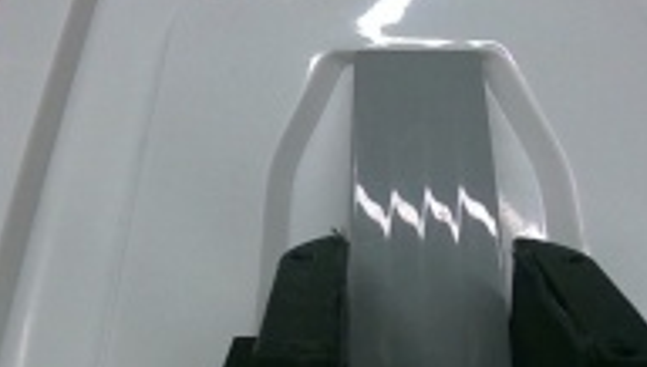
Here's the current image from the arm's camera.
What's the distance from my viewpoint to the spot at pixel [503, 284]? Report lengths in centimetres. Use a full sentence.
The spot at pixel [503, 284] is at a depth of 10.9 cm.
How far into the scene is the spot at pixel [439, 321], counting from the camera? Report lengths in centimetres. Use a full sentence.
The z-distance from the camera to the spot at pixel [439, 321] is 10.3 cm.
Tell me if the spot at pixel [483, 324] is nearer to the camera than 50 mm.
No.
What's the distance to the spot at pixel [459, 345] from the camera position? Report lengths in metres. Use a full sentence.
The depth of the spot at pixel [459, 345] is 0.100 m.
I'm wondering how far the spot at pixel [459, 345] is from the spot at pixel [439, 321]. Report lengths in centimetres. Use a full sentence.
The distance of the spot at pixel [439, 321] from the spot at pixel [459, 345] is about 0.5 cm.
